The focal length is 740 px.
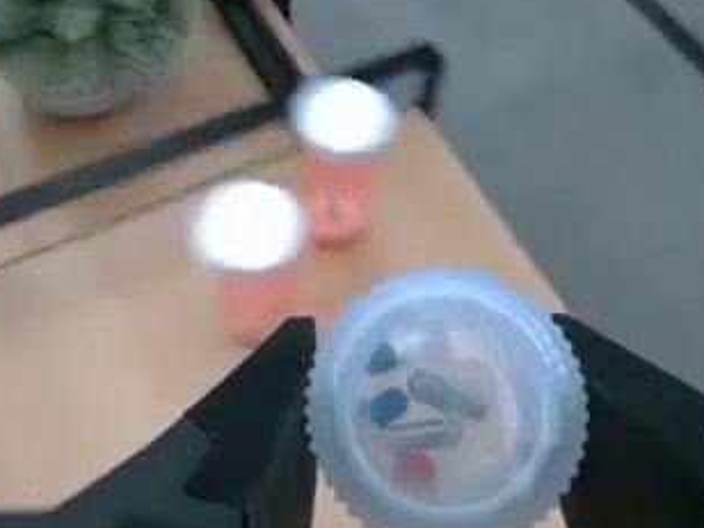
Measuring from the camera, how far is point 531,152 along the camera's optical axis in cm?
139.5

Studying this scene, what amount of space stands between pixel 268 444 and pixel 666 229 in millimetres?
1392

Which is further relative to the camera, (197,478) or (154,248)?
(154,248)

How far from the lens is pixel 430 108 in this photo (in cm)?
28.9

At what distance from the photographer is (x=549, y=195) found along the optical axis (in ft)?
4.418

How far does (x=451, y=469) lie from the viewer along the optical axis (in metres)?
0.085

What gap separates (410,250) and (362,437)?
0.173 meters

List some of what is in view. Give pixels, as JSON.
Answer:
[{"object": "small clear bottle", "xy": [444, 412]}]

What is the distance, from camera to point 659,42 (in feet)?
5.142

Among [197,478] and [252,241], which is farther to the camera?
[252,241]

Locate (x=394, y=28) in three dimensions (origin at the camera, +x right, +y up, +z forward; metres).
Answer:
(0.088, 0.490, 1.524)

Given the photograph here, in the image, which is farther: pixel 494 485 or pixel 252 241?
pixel 252 241

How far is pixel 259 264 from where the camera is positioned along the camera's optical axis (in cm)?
18.7

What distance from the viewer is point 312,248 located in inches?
10.00

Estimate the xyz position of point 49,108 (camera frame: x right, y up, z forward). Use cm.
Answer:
(-17.5, 9.0, 42.8)

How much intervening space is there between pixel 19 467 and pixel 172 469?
6.67 inches

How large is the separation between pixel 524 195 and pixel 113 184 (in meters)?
1.186

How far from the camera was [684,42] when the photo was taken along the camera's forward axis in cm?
157.2
